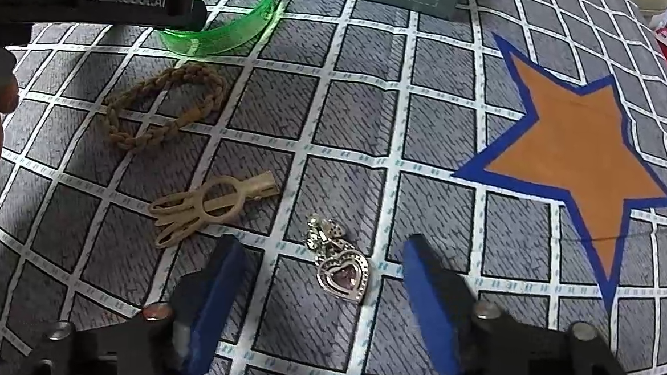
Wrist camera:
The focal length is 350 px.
length estimate for the heart pendant: 3.3 centimetres
width of the heart pendant in scene: 1.7 centimetres
